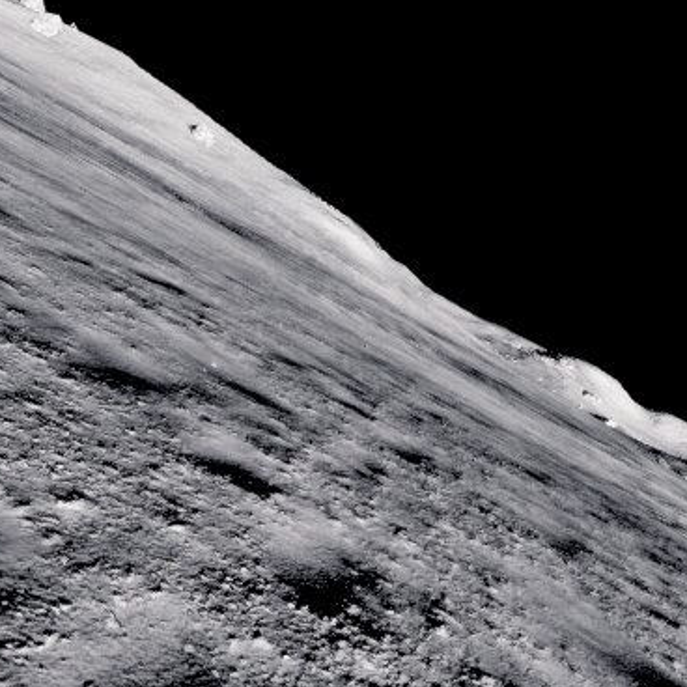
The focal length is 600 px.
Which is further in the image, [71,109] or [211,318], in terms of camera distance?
[71,109]

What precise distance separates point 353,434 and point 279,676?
4.36 metres

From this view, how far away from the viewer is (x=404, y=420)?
910 cm

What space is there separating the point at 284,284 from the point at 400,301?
54805mm

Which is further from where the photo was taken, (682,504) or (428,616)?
(682,504)

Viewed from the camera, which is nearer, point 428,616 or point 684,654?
point 428,616

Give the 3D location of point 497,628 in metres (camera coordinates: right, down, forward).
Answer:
(1.02, 1.94, 4.15)

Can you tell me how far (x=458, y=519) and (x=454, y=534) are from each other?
1.72 ft

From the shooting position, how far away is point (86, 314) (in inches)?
200

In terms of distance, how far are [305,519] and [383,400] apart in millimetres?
5877

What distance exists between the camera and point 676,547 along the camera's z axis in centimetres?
1355

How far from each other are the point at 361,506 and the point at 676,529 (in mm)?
15497

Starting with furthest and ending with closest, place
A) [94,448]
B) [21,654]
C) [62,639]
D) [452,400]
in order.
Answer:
[452,400]
[94,448]
[62,639]
[21,654]

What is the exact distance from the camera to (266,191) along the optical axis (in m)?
80.5

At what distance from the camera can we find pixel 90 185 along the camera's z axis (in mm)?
13583

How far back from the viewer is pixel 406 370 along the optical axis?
15.4 meters

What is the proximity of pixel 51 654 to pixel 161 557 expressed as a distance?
82cm

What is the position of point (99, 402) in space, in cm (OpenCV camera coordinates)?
(-158, 38, 365)

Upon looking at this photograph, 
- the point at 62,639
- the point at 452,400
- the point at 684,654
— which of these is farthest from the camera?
the point at 452,400

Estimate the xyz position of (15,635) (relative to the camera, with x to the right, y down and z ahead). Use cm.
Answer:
(-106, 95, 176)

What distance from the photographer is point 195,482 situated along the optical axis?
135 inches

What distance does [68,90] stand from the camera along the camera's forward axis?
6037cm

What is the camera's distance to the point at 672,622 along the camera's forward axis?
286 inches
